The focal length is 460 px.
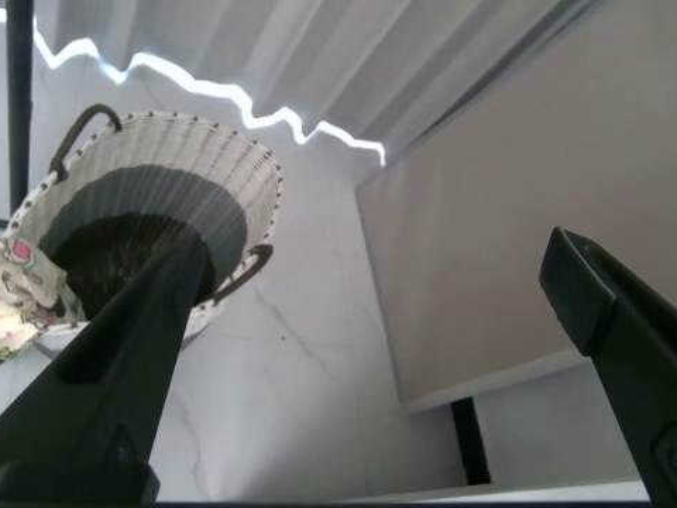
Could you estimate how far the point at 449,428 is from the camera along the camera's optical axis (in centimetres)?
143.6

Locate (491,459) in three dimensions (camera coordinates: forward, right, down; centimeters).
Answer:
(127.0, 43.0, 57.7)

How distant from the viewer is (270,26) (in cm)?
129.9

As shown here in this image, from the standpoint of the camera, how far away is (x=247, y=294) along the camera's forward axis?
1241 millimetres

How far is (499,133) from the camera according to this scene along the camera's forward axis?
128.7 cm

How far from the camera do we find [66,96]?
1189 mm

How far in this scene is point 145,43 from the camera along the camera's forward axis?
1282 millimetres

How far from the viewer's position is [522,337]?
113.7cm

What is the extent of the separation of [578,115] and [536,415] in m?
0.774

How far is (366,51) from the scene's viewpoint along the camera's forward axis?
54.64 inches

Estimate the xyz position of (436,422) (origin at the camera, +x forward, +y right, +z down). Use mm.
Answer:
(1416, 305, 526)

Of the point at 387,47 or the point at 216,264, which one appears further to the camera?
the point at 387,47

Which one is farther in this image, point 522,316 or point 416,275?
point 416,275

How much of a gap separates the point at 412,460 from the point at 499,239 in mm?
683

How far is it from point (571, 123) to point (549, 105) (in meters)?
0.090

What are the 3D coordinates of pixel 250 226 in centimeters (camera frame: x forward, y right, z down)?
(95.2, -18.4, -5.7)

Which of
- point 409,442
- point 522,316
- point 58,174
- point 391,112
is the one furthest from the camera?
point 391,112

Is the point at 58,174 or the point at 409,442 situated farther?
the point at 409,442

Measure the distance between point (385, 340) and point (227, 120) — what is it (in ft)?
2.844

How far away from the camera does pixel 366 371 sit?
1350mm

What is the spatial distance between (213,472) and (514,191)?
1018 mm

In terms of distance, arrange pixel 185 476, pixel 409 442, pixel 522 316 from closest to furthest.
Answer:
pixel 185 476
pixel 522 316
pixel 409 442

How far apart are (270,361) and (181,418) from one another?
0.263 metres
